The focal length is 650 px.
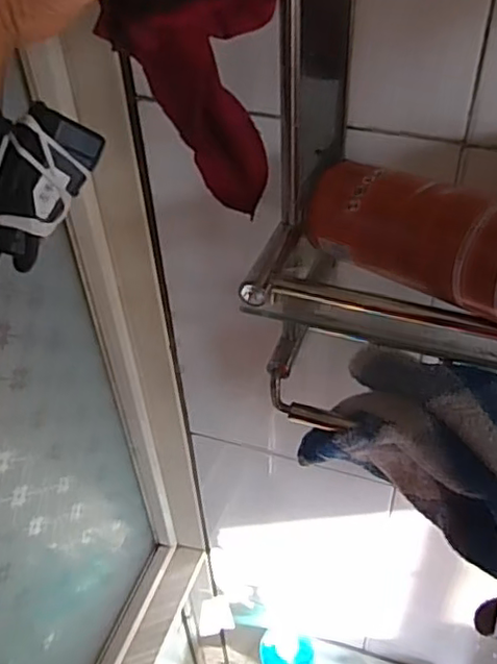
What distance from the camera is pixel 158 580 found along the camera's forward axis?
881 mm

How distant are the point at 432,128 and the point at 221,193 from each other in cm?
16.0

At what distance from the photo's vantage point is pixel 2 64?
11.80 inches

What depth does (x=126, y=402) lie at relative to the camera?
2.319 ft

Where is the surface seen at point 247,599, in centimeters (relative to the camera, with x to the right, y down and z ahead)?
(-0.1, 42.1, 100.5)

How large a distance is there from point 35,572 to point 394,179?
51.7cm

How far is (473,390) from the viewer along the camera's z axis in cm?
44.4

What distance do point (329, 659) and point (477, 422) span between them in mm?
702

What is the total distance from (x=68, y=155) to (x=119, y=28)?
0.079 m

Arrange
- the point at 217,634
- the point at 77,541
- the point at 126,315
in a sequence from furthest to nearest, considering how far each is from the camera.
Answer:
the point at 217,634
the point at 77,541
the point at 126,315

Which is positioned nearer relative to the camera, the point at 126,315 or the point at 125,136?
the point at 125,136

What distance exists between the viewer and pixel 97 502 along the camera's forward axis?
2.364 ft

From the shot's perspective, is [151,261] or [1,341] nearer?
[1,341]

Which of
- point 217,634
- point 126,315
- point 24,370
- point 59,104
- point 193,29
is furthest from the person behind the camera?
point 217,634

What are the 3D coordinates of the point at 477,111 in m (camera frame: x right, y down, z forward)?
(0.149, -0.143, 0.417)

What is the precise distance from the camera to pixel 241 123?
1.182 feet

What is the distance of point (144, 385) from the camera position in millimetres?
695

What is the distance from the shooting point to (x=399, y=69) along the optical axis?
1.364 feet

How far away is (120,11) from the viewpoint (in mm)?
332

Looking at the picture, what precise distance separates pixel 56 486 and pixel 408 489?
339 mm

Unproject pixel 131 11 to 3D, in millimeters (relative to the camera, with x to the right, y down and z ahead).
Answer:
(-57, -158, 330)

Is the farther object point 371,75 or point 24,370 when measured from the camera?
point 24,370

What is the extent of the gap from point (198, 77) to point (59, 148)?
89mm
